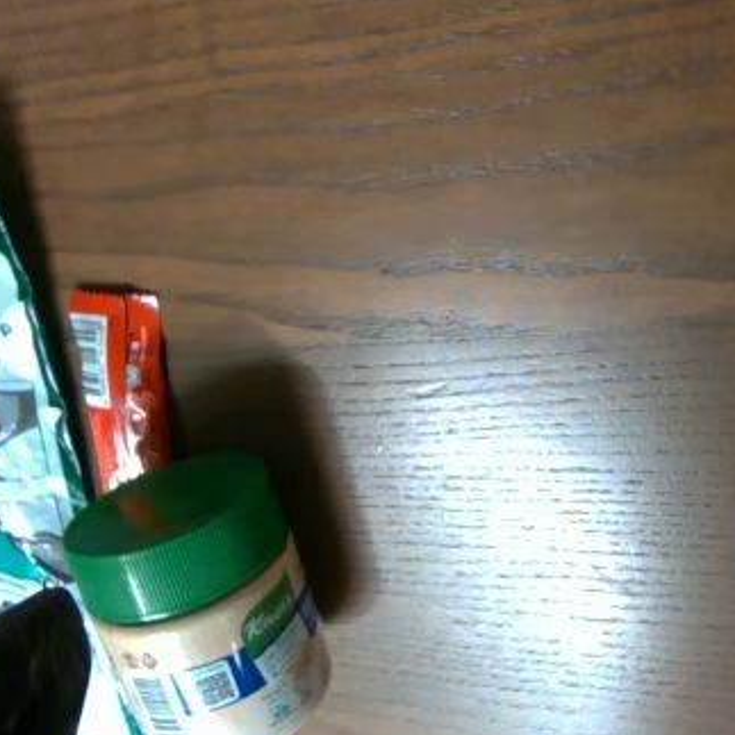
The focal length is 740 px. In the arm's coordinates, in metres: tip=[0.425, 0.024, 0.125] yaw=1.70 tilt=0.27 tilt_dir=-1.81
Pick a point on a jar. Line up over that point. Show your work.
Jar: pixel (180, 544)
Where the gripper would land: (555, 342)
Offset right in the picture: about -0.098 m
Offset up in the picture: about -0.054 m
Picture right, in the arm's axes = (cos(yaw), sin(yaw)) = (cos(1.70), sin(1.70)) = (-0.129, 0.992)
Picture up, in the arm's axes = (-sin(yaw), cos(yaw)) = (-0.992, -0.129)
Move = offset right * picture right + offset up * picture up = -0.098 * (-0.129, 0.992) + (-0.054) * (-0.992, -0.129) = (0.066, -0.090) m
Target = tip + move = (0.425, 0.024) + (0.066, -0.090) = (0.491, -0.066) m
Length of the move = sqrt(0.066^2 + (-0.090)^2) = 0.112 m
Lined up already (within 0.02 m)? 0.112 >= 0.02, so no
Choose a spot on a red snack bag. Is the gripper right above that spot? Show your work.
Red snack bag: pixel (114, 315)
Where the gripper would land: (555, 342)
Offset right in the picture: about -0.150 m
Offset up in the picture: about -0.003 m
Picture right, in the arm's axes = (cos(yaw), sin(yaw)) = (cos(1.70), sin(1.70)) = (-0.129, 0.992)
Picture up, in the arm's axes = (-sin(yaw), cos(yaw)) = (-0.992, -0.129)
Move = offset right * picture right + offset up * picture up = -0.150 * (-0.129, 0.992) + (-0.003) * (-0.992, -0.129) = (0.022, -0.148) m
Target = tip + move = (0.425, 0.024) + (0.022, -0.148) = (0.447, -0.124) m
Length of the move = sqrt(0.022^2 + (-0.148)^2) = 0.150 m
Lined up (within 0.02 m)? 0.150 >= 0.02, so no
